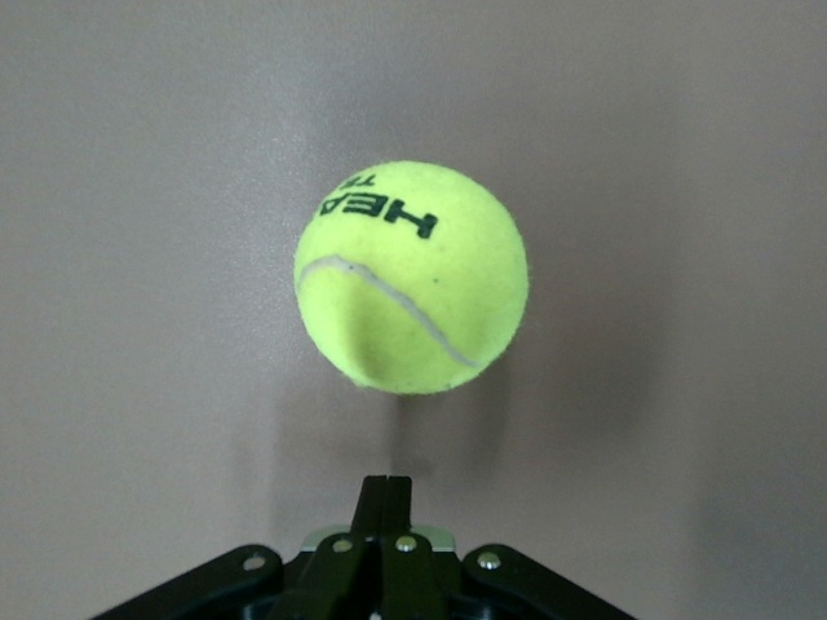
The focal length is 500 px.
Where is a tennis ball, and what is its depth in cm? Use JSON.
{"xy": [411, 270], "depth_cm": 11.8}
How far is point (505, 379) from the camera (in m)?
0.18
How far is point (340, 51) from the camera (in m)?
0.17
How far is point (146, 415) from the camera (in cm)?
17.7
